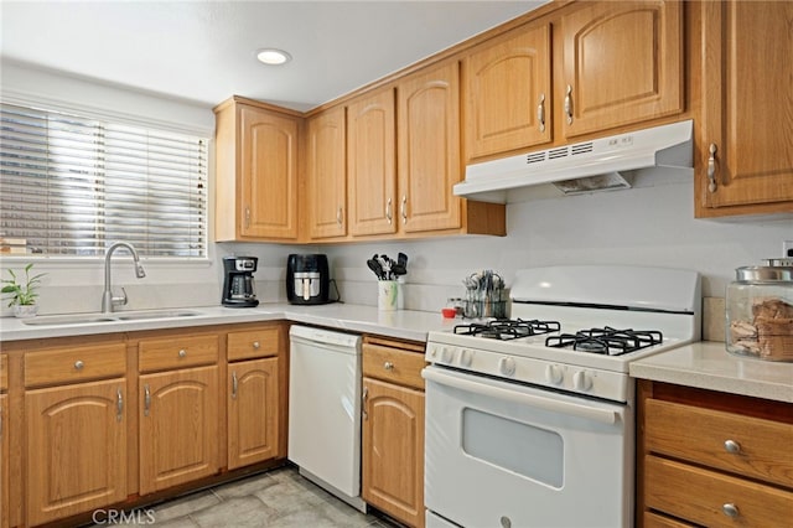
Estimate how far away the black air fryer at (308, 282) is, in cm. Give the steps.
Opposite edges: (308, 253), (308, 305)
Real size ≈ 32.9 cm
Size in pixels = 305 - 253 = 52 px
Focal length ≈ 500 px
Distance = focal length * real size / size in pixels = 500 * 32.9 / 52 = 316.3 cm
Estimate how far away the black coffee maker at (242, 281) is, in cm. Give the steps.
Opposite edges: (240, 256), (240, 307)
Real size ≈ 31.0 cm
Size in pixels = 307 - 256 = 51 px
Distance = focal length * real size / size in pixels = 500 * 31.0 / 51 = 303.9 cm
